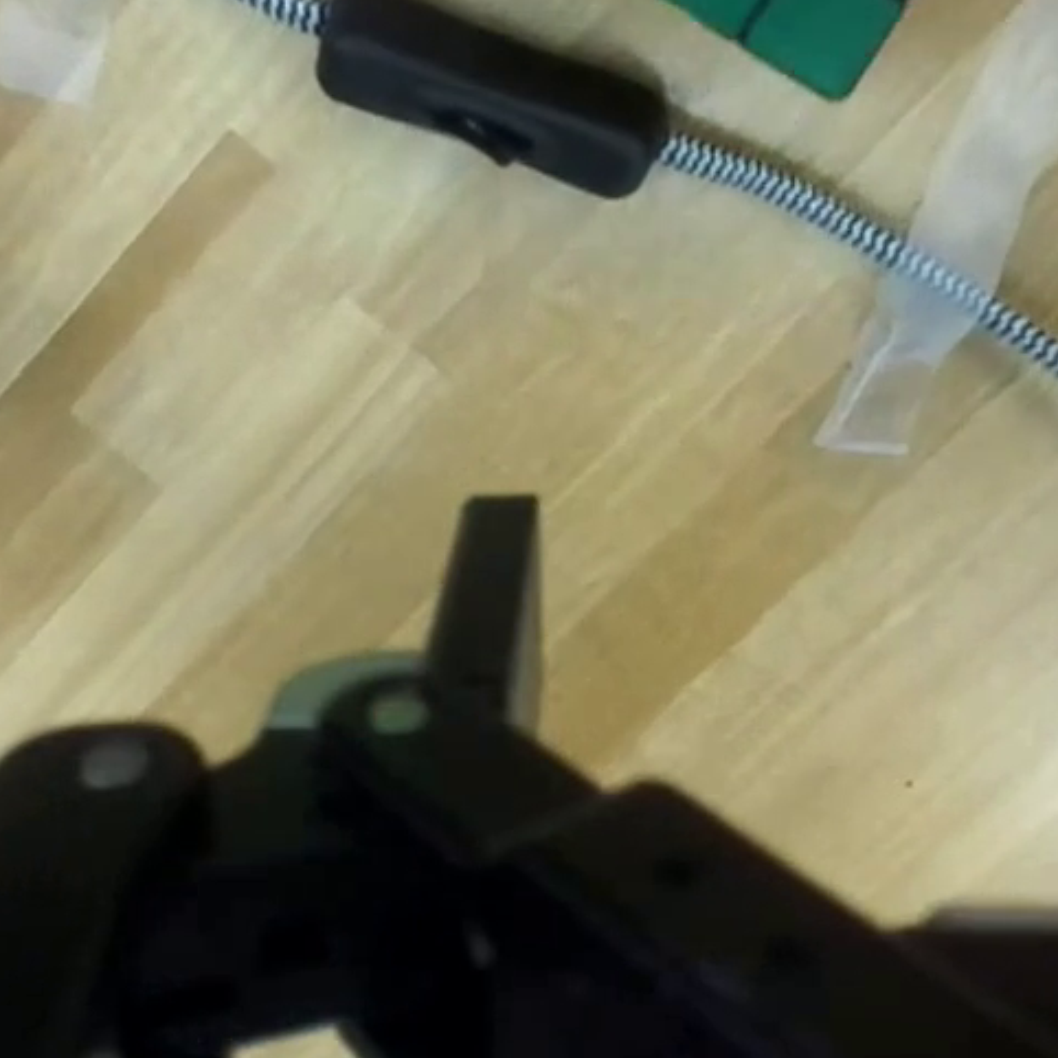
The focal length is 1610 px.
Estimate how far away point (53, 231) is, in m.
0.291
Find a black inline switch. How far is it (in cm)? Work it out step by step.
Position in the image: (558, 117)
Edges: (324, 31), (660, 155)
Size in pixels = √((660 - 324)² + (155 - 31)²) = 358 px
True size ≈ 5.8 cm
Distance = focal length × true size / size in pixels = 1610 × 5.8 / 358 = 26.1 cm
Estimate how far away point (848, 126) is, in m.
0.291
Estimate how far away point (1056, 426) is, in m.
0.313
